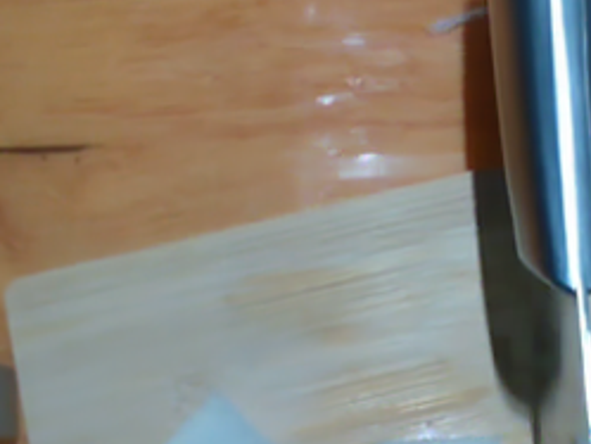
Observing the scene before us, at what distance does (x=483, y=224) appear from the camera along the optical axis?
0.914 feet

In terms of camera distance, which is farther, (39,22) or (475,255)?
(39,22)

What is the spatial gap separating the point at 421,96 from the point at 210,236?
0.074 metres

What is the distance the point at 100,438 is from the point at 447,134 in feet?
0.412

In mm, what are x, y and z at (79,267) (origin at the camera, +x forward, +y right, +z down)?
(286, -56, 12)

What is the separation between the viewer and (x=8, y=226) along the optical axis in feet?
1.016

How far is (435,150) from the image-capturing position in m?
0.303

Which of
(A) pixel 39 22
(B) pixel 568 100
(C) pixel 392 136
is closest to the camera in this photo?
(B) pixel 568 100

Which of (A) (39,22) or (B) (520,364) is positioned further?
(A) (39,22)

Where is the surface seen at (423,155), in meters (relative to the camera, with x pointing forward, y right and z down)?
(0.303, 0.036, -0.019)

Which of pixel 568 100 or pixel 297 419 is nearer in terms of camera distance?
pixel 568 100

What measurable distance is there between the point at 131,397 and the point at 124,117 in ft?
0.279

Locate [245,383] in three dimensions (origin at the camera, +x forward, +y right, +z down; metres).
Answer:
(0.273, -0.013, 0.041)

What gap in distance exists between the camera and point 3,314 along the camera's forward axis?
30.3 centimetres

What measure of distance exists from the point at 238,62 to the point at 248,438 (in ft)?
0.364

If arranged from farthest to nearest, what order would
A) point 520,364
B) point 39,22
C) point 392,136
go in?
1. point 39,22
2. point 392,136
3. point 520,364

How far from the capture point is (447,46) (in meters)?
0.311

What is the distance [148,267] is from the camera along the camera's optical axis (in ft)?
0.932

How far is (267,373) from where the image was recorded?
0.273m

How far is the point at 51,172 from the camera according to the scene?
1.027ft

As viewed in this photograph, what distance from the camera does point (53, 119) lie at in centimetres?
31.7

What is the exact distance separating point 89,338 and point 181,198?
1.98 inches

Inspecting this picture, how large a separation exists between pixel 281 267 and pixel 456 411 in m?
0.059
